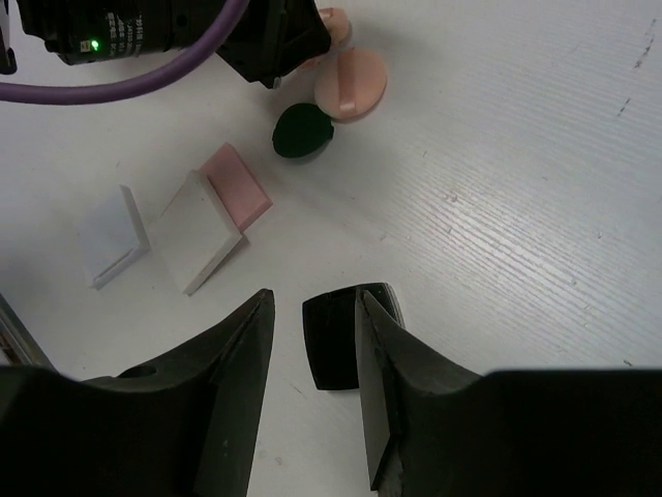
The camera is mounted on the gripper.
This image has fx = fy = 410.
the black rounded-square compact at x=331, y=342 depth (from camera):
27.6 centimetres
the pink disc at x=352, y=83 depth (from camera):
31.6 centimetres
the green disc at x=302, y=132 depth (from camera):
33.0 centimetres
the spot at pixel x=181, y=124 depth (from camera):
39.4 centimetres
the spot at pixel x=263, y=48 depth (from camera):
25.3 centimetres
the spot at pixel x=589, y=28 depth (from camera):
26.6 centimetres
